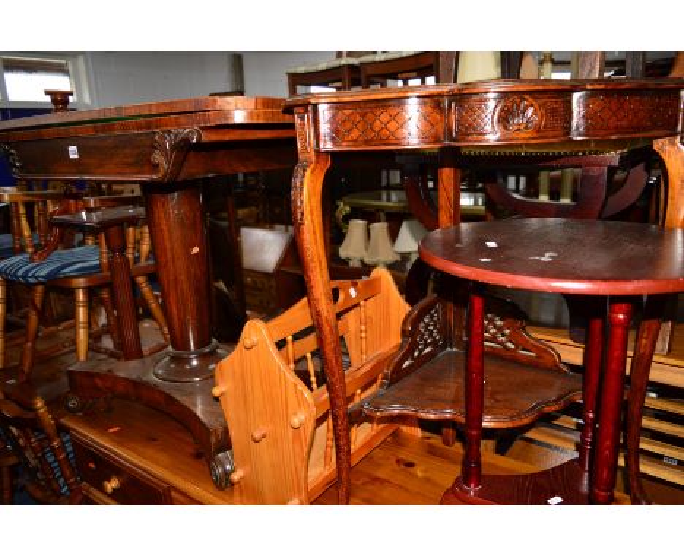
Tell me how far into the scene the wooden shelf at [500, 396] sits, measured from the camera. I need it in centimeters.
121.6 cm
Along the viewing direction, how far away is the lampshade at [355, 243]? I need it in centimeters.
253.7 cm
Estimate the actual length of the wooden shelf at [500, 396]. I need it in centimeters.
34.6 cm
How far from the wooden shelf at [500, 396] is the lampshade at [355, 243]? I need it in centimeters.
137.2 cm
